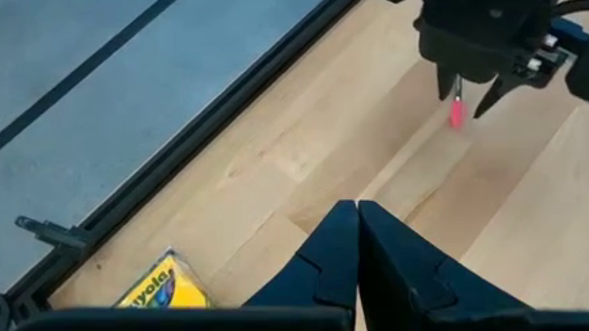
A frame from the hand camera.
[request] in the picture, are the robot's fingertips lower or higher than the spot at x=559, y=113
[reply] Lower
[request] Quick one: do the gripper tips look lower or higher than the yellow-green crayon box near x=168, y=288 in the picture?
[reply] Higher
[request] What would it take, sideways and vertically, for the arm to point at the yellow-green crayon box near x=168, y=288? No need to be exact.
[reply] Left 12 cm; down 16 cm
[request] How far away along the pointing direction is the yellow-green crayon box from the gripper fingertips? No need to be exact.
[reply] 18 cm
